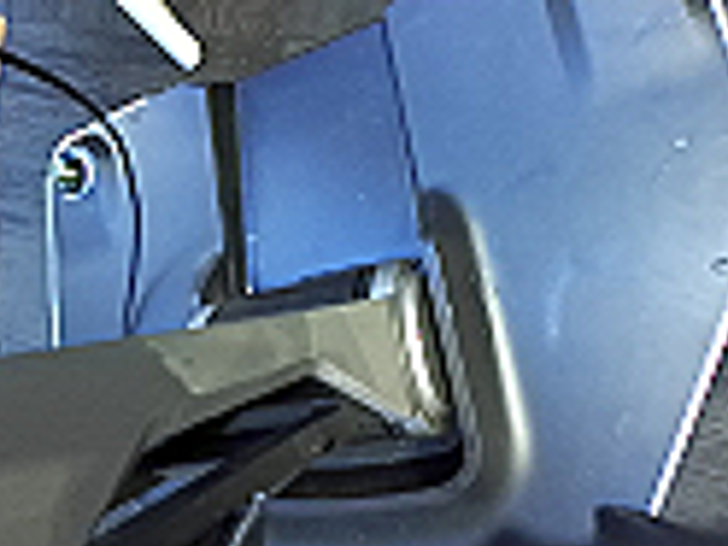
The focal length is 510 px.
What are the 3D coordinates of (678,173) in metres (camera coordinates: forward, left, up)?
(0.358, -0.214, 0.068)

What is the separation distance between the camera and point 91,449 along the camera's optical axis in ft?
0.403

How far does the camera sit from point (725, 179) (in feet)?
1.141

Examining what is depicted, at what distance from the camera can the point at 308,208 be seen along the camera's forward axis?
0.482 m

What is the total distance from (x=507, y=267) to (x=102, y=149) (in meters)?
0.438

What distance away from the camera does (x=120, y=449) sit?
0.428ft

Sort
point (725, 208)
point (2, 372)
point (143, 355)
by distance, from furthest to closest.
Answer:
1. point (725, 208)
2. point (143, 355)
3. point (2, 372)

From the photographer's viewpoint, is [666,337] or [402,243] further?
[402,243]

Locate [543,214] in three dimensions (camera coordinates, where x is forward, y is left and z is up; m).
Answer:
(0.385, -0.132, 0.043)

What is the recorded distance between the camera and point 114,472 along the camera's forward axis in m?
0.127

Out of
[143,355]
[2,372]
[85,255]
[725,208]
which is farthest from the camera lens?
[85,255]

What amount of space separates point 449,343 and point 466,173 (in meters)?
0.136

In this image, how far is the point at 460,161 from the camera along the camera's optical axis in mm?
412

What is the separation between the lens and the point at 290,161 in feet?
1.651

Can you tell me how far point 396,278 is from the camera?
352 millimetres

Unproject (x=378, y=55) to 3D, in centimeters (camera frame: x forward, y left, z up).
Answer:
(49.5, -1.4, 20.9)

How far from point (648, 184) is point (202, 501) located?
347 mm

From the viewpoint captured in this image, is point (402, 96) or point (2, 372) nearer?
point (2, 372)

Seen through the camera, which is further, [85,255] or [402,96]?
[85,255]

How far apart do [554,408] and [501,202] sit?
6.11 inches

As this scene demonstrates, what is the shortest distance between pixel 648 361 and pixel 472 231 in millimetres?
150

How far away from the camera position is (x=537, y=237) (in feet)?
1.261
